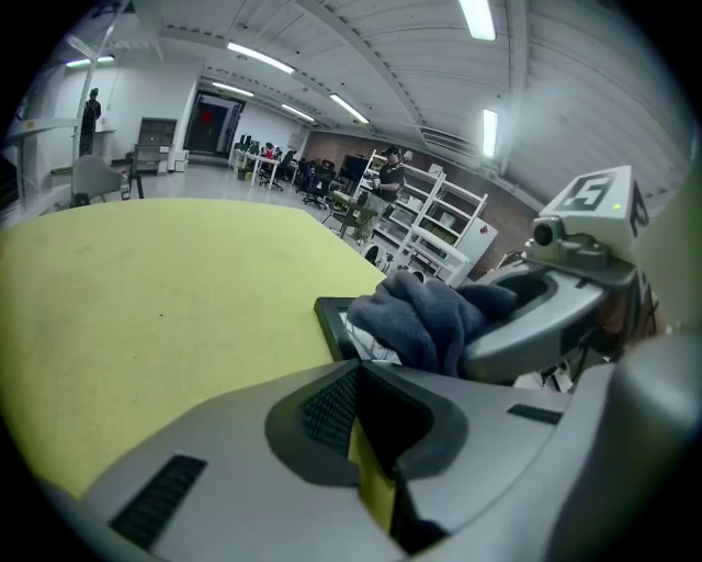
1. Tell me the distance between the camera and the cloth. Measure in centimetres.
9 cm
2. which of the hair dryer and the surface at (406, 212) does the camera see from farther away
No hair dryer in this image
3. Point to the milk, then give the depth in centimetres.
Not in this picture
